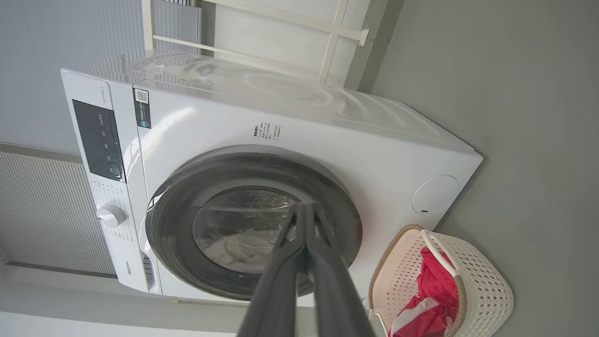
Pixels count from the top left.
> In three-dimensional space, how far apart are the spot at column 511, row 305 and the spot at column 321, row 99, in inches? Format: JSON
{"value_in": 19.8}
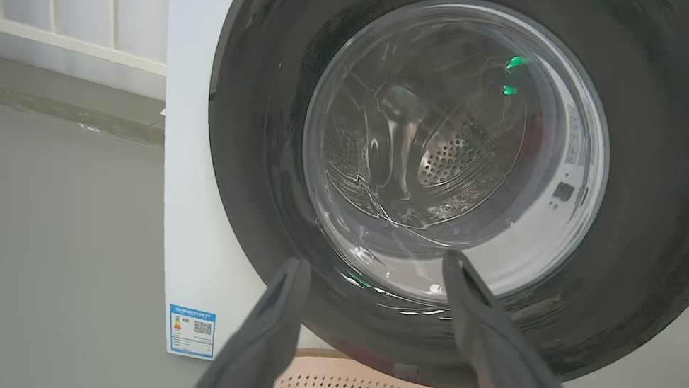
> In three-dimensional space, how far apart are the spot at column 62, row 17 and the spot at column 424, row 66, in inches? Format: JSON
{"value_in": 44.1}
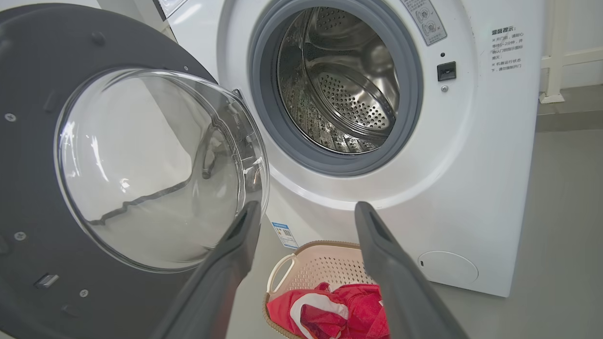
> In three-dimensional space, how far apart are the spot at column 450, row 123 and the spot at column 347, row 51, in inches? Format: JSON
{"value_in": 14.4}
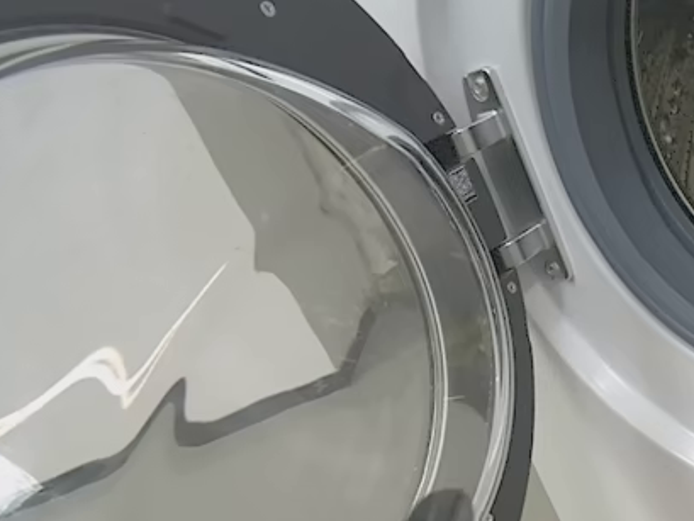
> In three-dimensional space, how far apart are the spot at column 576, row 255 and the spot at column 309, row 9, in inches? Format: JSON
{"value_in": 7.6}
